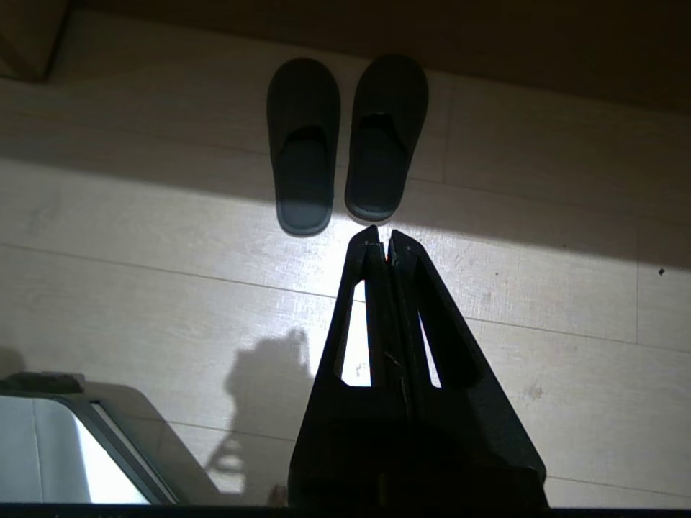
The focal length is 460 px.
From the viewpoint of this photo, point x=83, y=83 is 27.5 in away.
Looking through the camera, point x=222, y=283 is about 25.5 in away.
Of point x=168, y=447 and point x=121, y=23, the one farther from the camera is point x=121, y=23.
